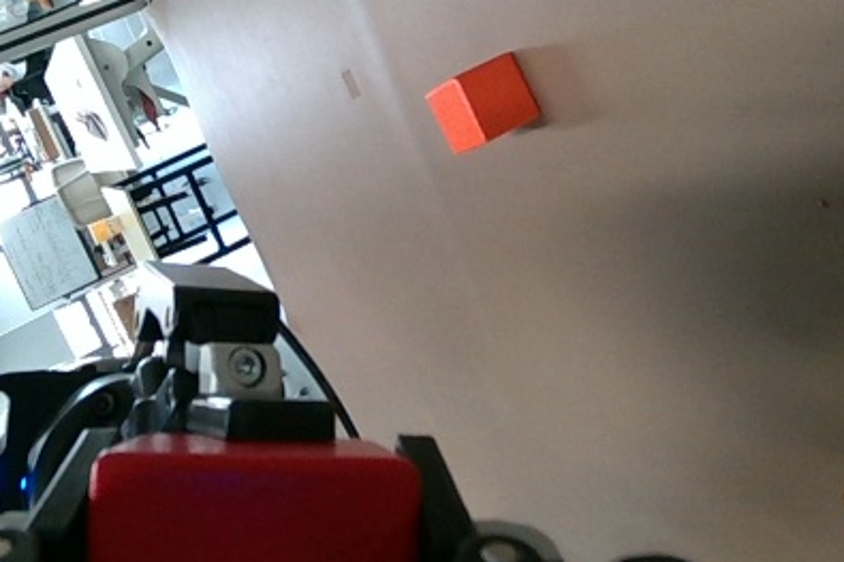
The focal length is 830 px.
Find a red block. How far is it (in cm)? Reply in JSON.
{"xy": [483, 103], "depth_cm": 55.1}
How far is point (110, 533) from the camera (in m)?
0.123
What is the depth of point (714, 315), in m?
0.492
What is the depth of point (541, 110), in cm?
56.0
